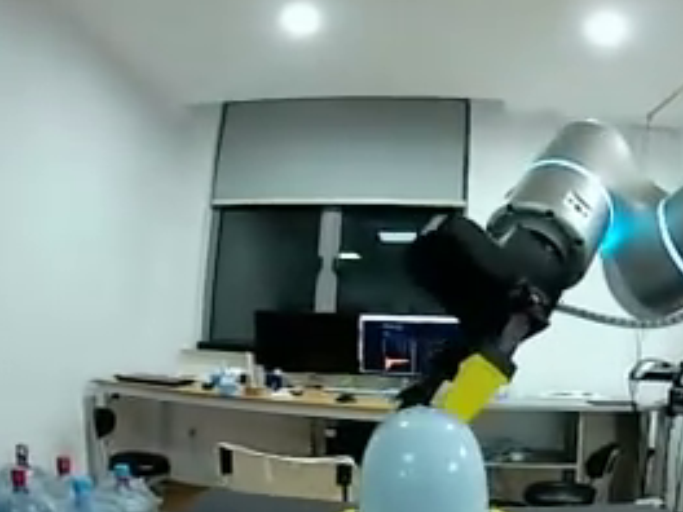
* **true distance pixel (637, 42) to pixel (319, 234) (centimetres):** 212
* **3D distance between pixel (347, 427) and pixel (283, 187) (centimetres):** 157
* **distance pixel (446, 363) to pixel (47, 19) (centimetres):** 265
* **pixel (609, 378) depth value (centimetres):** 270
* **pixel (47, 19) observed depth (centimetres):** 218
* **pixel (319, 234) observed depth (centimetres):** 334
